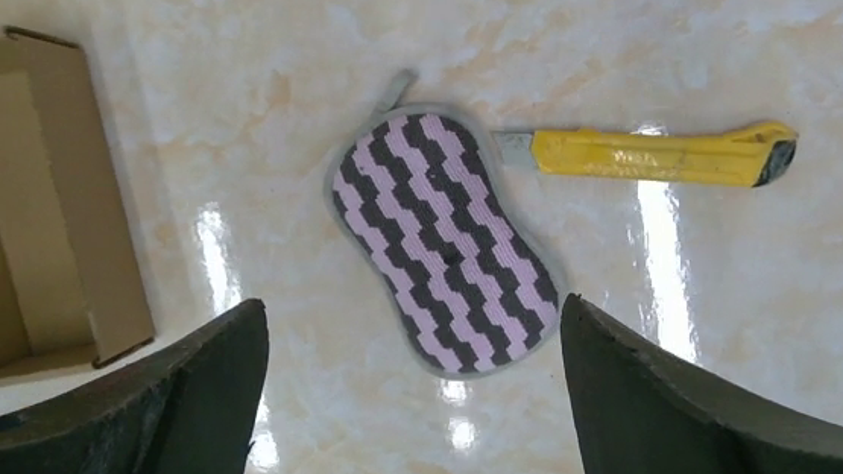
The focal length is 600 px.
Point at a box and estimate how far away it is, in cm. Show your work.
Position in the image: (44, 292)
Edges: (49, 37), (49, 371)
Apparent size = 371 - 37 = 334 px
Physical size: about 18.5 cm
Distance from the camera = focal length * physical size / apparent size = 600 * 18.5 / 334 = 33.2 cm
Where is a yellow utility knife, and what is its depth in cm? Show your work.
Position in the image: (751, 155)
Edges: (510, 164), (793, 153)
Apparent size = sqrt((793 - 510)^2 + (164 - 153)^2) = 283 px
Physical size: about 13.9 cm
Distance from the camera = focal length * physical size / apparent size = 600 * 13.9 / 283 = 29.5 cm
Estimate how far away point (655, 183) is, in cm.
31.2
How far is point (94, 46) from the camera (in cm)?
34.7
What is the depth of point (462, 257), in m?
0.315
